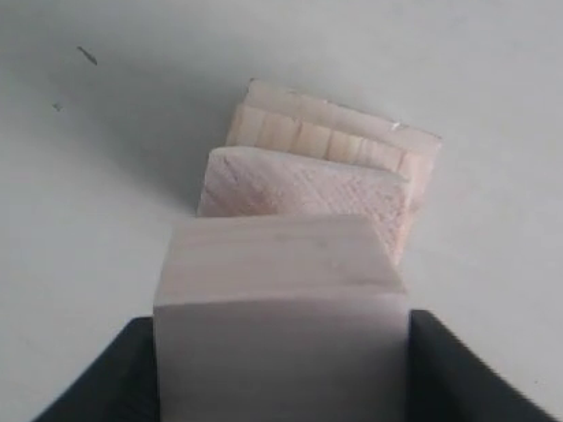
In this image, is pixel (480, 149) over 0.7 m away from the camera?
no

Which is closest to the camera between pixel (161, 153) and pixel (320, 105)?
pixel (320, 105)

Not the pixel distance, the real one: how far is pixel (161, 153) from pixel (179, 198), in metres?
0.025

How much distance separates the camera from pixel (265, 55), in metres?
0.341

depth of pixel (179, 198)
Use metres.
0.353

